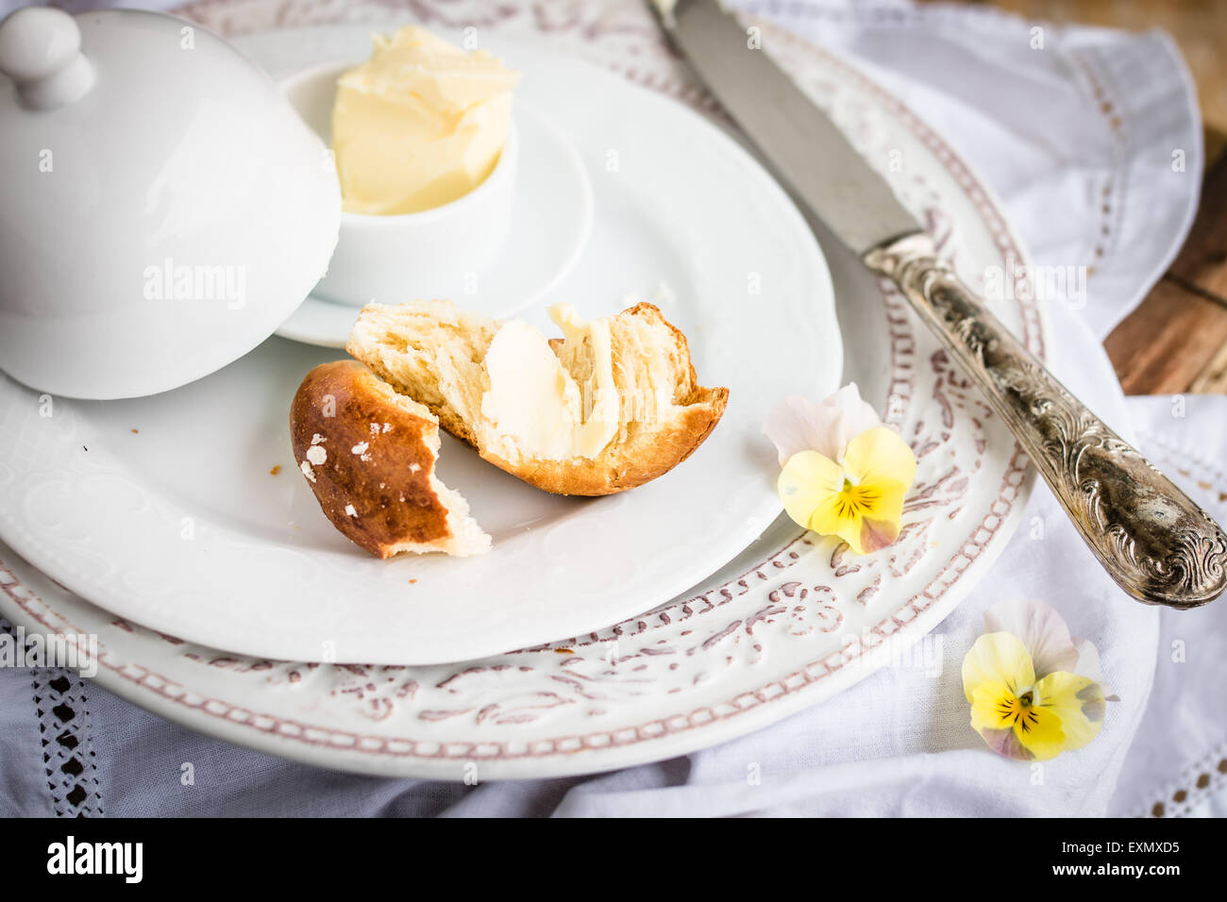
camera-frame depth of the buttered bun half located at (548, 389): 11 inches
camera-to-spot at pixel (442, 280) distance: 13 inches
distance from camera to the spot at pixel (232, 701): 10 inches
